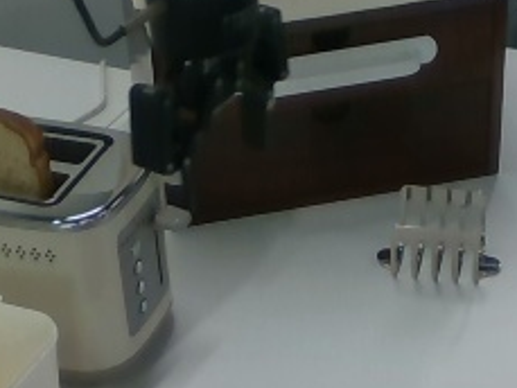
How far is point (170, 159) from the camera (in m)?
0.90
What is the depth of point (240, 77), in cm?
94.5
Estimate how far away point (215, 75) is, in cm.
90.9
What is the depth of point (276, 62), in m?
0.97
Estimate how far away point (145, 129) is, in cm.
89.4
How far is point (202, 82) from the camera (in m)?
0.91
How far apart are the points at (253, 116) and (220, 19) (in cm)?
13.8
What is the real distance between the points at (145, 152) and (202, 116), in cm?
4.4
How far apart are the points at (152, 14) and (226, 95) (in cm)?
8.5
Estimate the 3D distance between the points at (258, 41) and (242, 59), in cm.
5.4
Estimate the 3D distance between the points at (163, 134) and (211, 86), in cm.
4.8
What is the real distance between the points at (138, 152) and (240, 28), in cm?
10.6
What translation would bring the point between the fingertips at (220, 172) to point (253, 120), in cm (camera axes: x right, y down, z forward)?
2.5, -3.8, 1.5
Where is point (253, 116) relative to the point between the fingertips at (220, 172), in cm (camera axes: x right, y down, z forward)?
2.5, -4.1, 1.2
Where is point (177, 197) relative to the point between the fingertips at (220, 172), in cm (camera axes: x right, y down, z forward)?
-3.0, 1.7, -4.5
